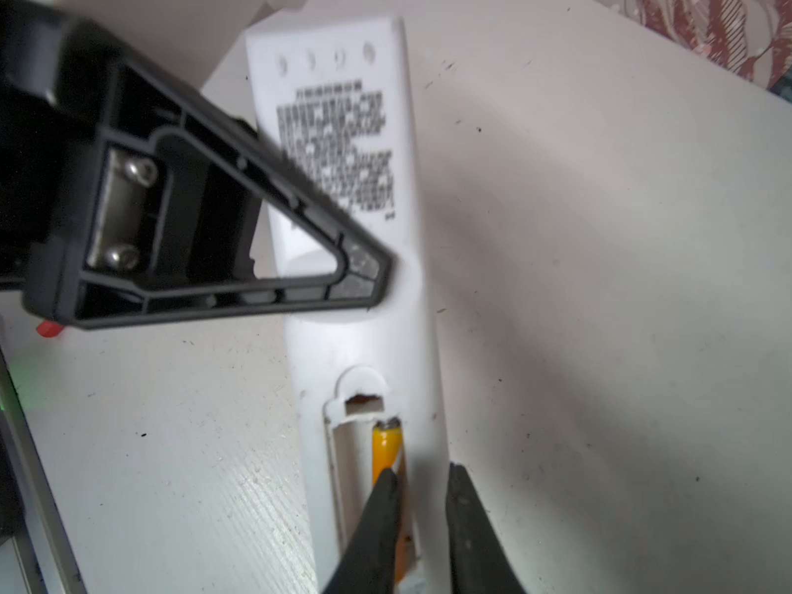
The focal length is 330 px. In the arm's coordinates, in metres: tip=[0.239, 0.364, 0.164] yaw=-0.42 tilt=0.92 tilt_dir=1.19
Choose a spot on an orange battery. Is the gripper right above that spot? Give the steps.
Orange battery: at (387, 431)
Going straight down, the gripper lands at: (422, 481)
Gap right in the picture ≈ -0.011 m
Gap up in the picture ≈ 0.013 m
Picture right, in the arm's axes = (cos(yaw), sin(yaw)) = (cos(-0.42), sin(-0.42)) = (0.913, -0.408)
Picture up, in the arm's axes = (-sin(yaw), cos(yaw)) = (0.408, 0.913)
Move = gap right × picture right + gap up × picture up = -0.011 × (0.913, -0.408) + 0.013 × (0.408, 0.913) = (-0.005, 0.016) m
New position = tip + move = (0.239, 0.364) + (-0.005, 0.016) = (0.234, 0.380) m
Distance to move = √((-0.005)² + 0.016²) = 0.017 m
Lined up (within 0.02 m)? 0.017 < 0.02, so yes
